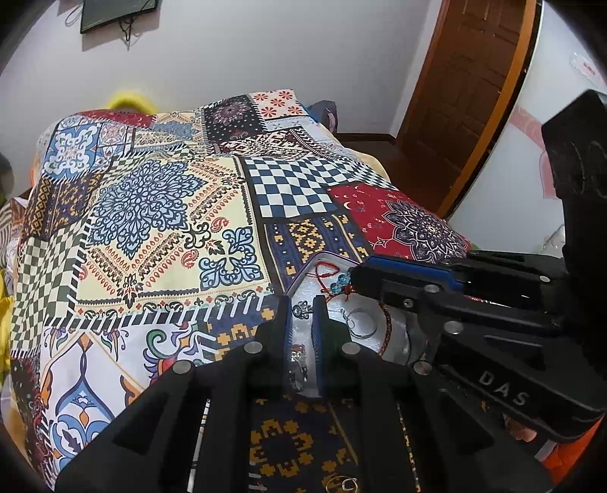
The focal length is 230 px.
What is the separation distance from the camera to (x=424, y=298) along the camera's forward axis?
8.6 centimetres

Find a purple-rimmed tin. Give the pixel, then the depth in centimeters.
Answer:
(303, 273), 16.8 centimeters

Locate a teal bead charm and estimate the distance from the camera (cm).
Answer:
(340,283), 16.1 cm

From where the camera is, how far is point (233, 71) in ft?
3.103

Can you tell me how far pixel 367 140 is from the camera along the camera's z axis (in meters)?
1.852

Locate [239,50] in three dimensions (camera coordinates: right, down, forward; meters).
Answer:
(-0.335, -1.004, 0.861)

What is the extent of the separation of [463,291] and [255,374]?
0.107 m

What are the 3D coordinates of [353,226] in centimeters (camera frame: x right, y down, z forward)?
(4.8, -1.8, 22.5)

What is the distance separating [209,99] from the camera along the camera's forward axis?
101.0 cm

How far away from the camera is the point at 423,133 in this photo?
1.581 m

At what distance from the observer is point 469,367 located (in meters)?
0.052

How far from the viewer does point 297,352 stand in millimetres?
121

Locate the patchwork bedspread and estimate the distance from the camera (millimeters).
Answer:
(151, 212), 182 millimeters

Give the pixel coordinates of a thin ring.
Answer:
[346,483]

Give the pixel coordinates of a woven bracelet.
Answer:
[387,333]

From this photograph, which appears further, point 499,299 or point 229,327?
point 229,327

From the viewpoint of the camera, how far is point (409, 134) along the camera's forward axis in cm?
171.0

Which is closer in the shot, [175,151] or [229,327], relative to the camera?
[229,327]

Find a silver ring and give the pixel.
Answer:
[362,322]

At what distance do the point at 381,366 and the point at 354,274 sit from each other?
61 millimetres

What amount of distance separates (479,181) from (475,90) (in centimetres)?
86.0

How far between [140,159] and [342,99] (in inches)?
59.14

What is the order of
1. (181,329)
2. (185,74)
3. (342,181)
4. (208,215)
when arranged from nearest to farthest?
1. (181,329)
2. (208,215)
3. (342,181)
4. (185,74)
